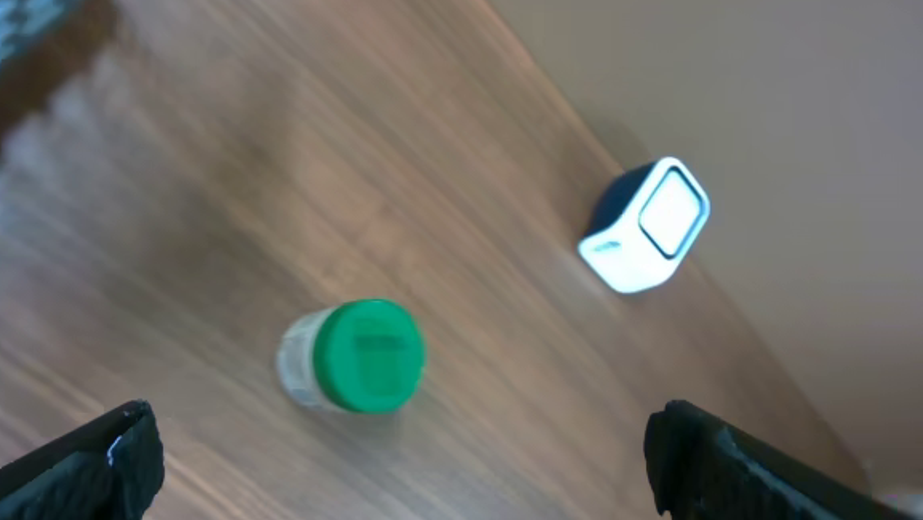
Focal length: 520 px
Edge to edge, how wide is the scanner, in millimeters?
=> 141 millimetres
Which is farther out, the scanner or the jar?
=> the scanner
